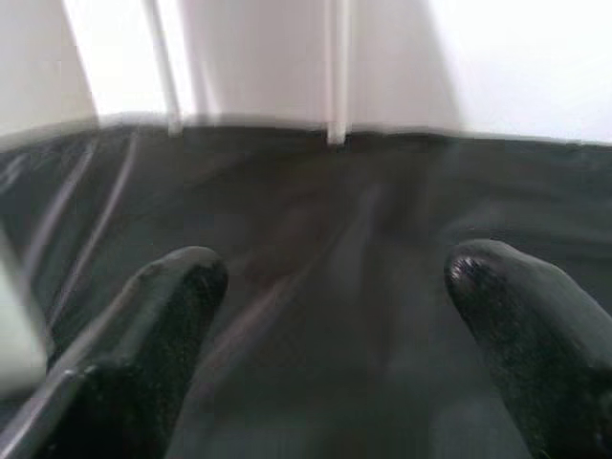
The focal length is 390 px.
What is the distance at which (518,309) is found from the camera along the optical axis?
0.072 meters

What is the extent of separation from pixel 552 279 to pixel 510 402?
25 mm

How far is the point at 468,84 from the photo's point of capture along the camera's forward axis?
0.596 metres

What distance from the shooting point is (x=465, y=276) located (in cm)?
9.2

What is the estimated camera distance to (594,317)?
62 millimetres

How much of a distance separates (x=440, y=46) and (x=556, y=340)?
0.631m

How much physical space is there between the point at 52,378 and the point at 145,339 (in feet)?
0.045

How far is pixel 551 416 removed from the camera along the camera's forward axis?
0.212ft

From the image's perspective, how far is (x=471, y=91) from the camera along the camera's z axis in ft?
1.954

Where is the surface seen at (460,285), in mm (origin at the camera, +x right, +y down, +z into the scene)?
(38, 15, 94)

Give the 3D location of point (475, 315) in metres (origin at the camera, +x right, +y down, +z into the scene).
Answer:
(0.039, 0.021, 0.088)

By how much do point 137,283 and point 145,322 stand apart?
0.045 feet

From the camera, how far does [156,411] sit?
0.065 metres

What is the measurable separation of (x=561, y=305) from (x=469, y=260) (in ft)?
0.087

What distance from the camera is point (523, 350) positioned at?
7.0cm

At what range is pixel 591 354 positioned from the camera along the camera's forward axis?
59 millimetres

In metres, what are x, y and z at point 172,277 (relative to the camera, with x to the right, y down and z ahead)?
(-0.026, 0.011, 0.077)
